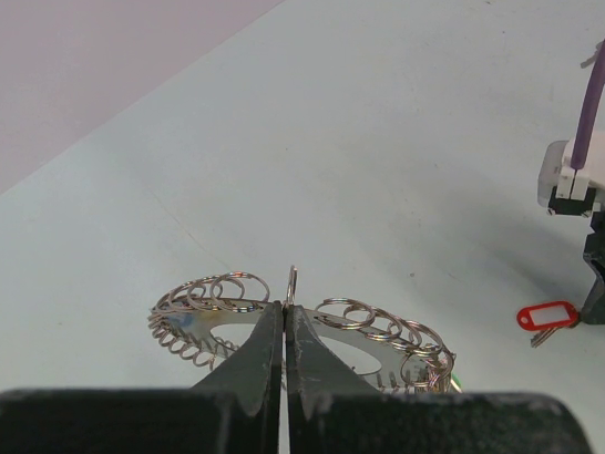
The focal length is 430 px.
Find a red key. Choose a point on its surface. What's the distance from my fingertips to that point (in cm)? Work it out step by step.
Where the fingertips would meet: pixel (284, 314), depth ≈ 14.9 cm
Red key: pixel (553, 315), depth ≈ 38.2 cm
Forward = object depth - fingertip depth = 38.2 - 14.9 = 23.3 cm
Right of the fingertips ≈ 23.7 cm
Down from the fingertips ≈ 2.9 cm
Distance = sqrt(forward^2 + right^2 + down^2) = sqrt(23.3^2 + 23.7^2 + 2.9^2) = 33.4 cm
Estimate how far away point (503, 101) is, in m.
0.497
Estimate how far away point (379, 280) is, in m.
0.436
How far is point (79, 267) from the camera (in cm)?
51.4
